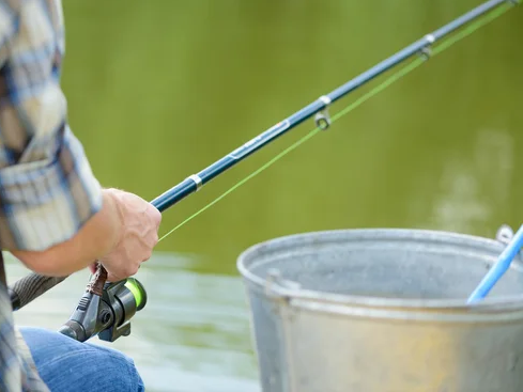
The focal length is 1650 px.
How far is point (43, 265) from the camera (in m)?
1.502
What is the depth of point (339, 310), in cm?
176.4
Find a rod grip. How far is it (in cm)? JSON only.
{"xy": [31, 288], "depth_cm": 179.6}
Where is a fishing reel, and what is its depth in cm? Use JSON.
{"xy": [105, 309], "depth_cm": 191.1}
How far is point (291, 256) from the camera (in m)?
2.045
